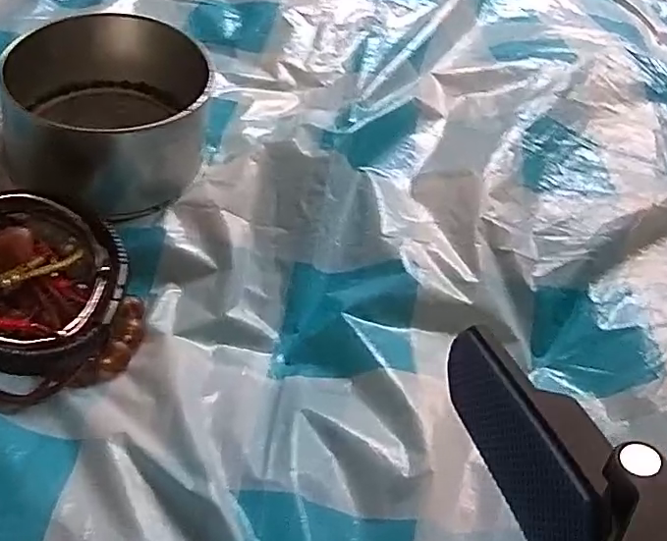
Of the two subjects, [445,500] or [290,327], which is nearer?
[445,500]

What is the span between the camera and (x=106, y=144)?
21.4 cm

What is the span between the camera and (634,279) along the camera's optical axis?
0.832 ft

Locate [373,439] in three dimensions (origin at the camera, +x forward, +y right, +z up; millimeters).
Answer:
(187, 14, -53)

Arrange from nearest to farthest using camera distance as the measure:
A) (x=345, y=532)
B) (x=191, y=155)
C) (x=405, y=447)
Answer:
(x=345, y=532) → (x=405, y=447) → (x=191, y=155)

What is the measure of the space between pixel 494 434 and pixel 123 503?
10.4 cm

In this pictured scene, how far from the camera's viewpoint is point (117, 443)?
0.542ft

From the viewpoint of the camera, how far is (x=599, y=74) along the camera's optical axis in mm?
348

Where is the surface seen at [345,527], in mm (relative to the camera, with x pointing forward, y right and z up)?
(165, 6, -75)

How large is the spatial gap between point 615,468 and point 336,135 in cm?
21.8

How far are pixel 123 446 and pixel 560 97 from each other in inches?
11.40

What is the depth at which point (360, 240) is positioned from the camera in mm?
254

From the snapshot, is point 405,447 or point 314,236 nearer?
point 405,447

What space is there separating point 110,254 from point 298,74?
0.185 m

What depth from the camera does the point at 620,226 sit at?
0.267 m

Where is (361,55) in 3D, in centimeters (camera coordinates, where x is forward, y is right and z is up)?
(36.0, 2.1, 13.2)

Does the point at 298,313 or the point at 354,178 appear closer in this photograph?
the point at 298,313

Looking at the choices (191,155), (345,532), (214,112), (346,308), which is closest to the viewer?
(345,532)

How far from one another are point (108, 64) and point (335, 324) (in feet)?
0.574

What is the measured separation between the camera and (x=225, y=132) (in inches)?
11.71

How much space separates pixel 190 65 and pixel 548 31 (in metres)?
0.275

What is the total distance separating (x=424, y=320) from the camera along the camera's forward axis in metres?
0.229

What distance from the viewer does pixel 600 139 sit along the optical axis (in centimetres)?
31.3
